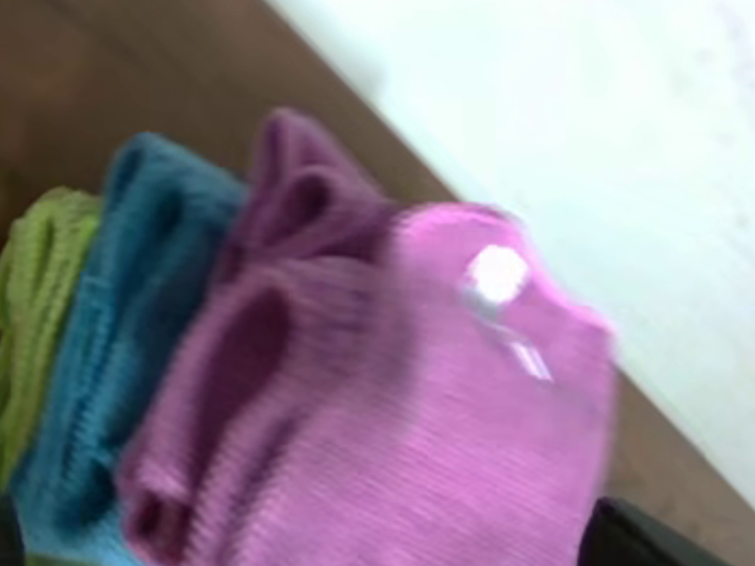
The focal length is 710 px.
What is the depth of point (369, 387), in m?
0.148
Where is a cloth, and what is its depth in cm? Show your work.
Position in the image: (174, 196)
Edge pixels: (89, 561), (160, 140)
Size in pixels = √((160 - 89)² + (561 - 140)²) = 427 px
True size ≈ 11.1 cm
Depth = focal length · true size / size in pixels = 710 · 11.1 / 427 = 18.5 cm
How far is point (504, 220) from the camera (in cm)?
17.8
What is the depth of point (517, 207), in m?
0.450
